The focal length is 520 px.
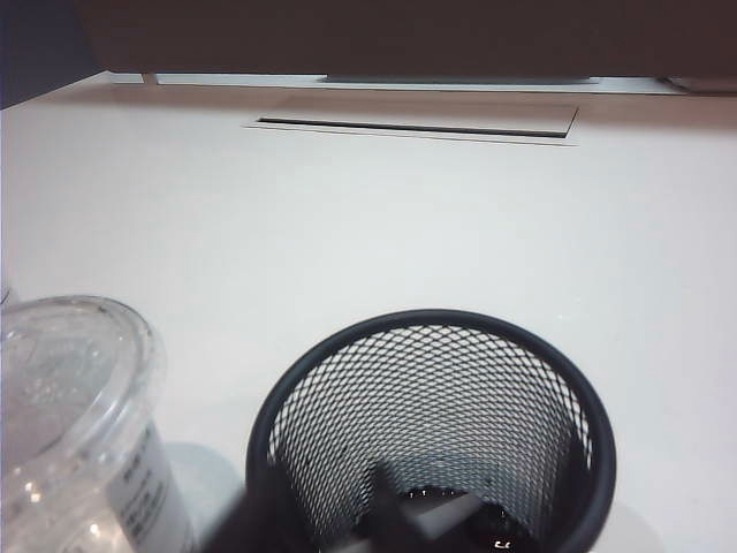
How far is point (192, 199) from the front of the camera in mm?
496

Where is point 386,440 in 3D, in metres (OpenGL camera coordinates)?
(0.004, -0.062, -0.195)

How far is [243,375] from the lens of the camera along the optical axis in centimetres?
29.6

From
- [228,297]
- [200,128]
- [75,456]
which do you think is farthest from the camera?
[200,128]

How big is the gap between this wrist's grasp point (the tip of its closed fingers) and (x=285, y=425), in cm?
5.4

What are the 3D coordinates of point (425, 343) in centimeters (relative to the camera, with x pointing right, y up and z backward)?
(1.7, -2.3, -17.3)

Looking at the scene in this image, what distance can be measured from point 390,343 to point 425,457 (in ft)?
0.193

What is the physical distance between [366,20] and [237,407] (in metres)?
0.554

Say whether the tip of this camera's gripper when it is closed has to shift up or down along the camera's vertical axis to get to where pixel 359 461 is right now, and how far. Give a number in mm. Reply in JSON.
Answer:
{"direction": "down", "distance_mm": 31}

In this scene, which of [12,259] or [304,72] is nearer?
[12,259]

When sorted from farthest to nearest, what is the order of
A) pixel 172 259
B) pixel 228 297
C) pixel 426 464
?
pixel 172 259
pixel 228 297
pixel 426 464

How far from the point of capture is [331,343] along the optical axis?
0.536 feet

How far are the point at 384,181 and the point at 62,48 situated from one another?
0.786 m

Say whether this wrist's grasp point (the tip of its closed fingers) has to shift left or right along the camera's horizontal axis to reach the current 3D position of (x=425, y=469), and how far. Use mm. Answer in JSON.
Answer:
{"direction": "right", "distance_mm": 29}

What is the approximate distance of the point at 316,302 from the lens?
0.344 metres

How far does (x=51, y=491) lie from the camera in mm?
126

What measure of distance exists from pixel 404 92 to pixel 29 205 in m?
0.455

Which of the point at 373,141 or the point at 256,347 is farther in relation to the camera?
the point at 373,141

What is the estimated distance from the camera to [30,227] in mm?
485

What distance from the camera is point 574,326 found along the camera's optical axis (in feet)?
0.976

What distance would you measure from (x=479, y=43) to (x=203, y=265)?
0.437 meters

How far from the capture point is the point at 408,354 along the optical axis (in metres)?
0.174

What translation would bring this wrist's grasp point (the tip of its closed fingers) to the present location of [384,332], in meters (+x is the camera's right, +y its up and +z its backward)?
(0.012, 0.019, -0.074)

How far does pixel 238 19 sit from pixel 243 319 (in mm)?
564

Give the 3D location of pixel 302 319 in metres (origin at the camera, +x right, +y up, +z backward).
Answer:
(-0.046, -0.028, -0.331)

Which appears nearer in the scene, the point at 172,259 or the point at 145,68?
the point at 172,259

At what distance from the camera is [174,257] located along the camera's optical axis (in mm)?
410
